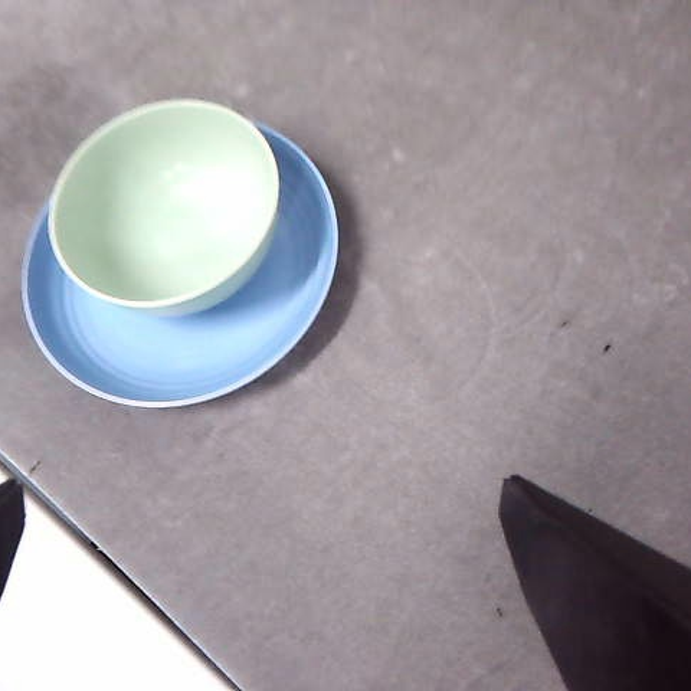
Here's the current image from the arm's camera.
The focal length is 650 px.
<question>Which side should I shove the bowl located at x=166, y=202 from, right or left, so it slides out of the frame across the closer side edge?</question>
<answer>right</answer>
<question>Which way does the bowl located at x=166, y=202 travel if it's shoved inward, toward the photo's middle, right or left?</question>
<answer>right</answer>
